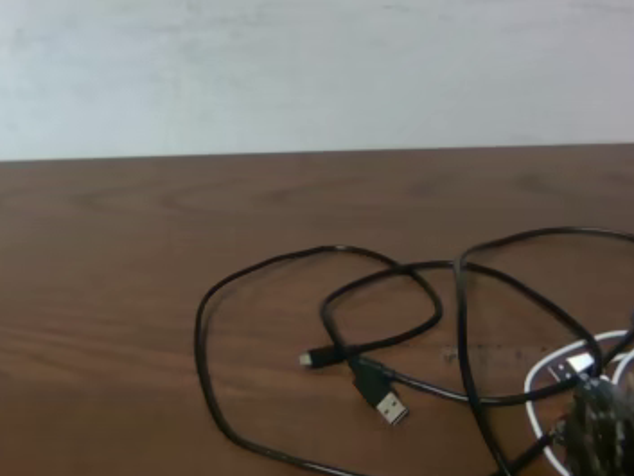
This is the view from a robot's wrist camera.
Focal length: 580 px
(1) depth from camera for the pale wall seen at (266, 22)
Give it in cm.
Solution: approx. 57.1 cm
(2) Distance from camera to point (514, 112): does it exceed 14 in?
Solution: yes
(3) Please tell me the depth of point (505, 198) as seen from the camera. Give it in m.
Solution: approx. 0.509 m
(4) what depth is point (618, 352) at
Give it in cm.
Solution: approx. 34.0 cm
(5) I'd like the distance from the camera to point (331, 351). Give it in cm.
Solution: approx. 35.4 cm
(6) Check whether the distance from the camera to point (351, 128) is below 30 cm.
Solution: no
